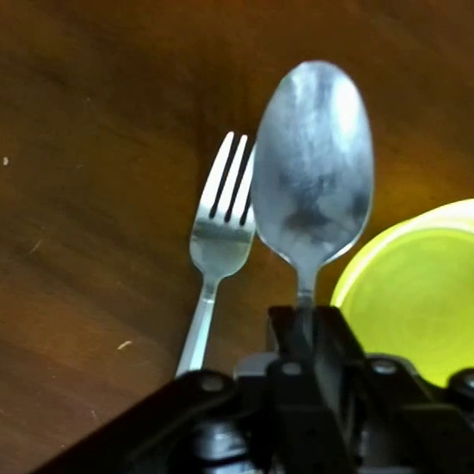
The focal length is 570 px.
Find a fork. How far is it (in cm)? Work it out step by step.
Position in the image: (220, 247)
Edges: (189, 248), (244, 263)
Apparent size = sqrt((244 - 189)^2 + (263 - 248)^2) = 57 px
Actual size: about 2.6 cm
Distance = focal length * actual size / apparent size = 570 * 2.6 / 57 = 26.0 cm
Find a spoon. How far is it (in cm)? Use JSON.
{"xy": [316, 163], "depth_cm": 15.6}
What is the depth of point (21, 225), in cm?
25.5
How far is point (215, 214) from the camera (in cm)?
25.4
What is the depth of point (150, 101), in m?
0.243
